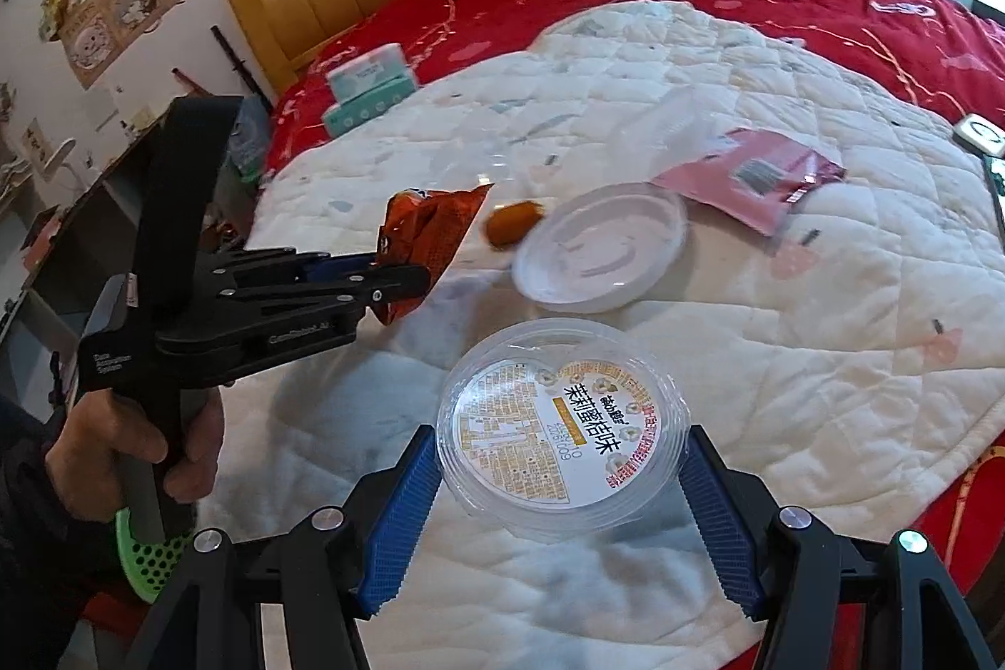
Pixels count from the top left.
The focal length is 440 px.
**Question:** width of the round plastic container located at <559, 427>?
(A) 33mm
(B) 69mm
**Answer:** (B) 69mm

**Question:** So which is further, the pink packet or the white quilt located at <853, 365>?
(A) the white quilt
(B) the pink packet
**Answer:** (B) the pink packet

